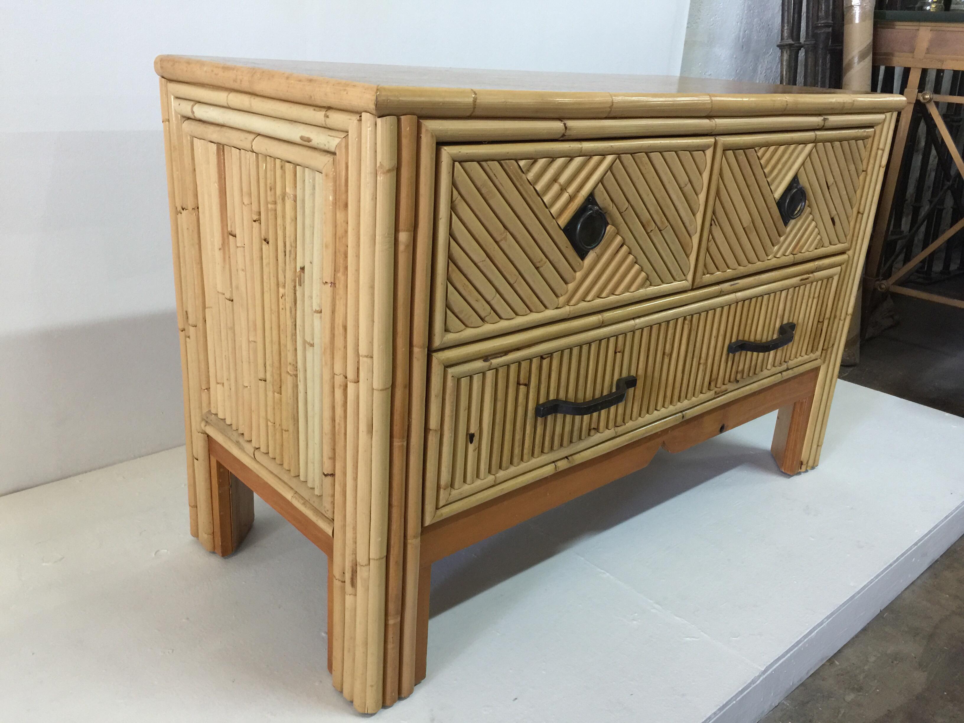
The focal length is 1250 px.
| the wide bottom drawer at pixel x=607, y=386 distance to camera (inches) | 81 |
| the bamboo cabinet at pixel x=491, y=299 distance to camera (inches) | 70 |
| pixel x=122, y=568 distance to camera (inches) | 85 |
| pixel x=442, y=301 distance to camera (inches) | 68 |
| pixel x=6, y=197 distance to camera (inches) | 87 |
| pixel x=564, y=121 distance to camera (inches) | 70 |
